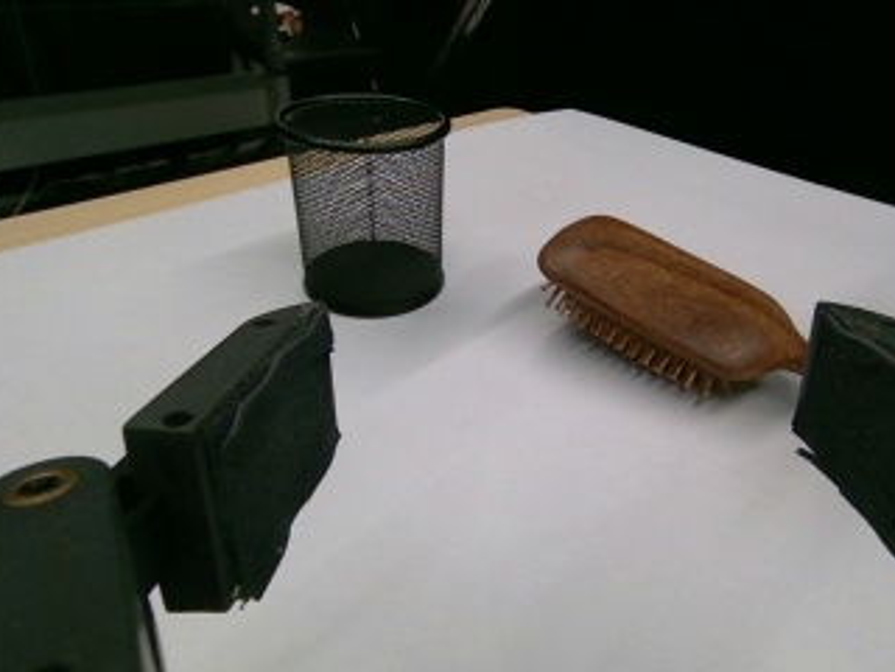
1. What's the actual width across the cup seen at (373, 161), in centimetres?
7.5 cm
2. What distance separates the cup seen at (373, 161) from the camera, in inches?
11.3 in
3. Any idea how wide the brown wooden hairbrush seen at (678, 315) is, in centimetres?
6.4 cm
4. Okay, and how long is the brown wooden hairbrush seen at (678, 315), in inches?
5.4 in
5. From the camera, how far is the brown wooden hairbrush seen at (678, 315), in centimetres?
29.2 cm
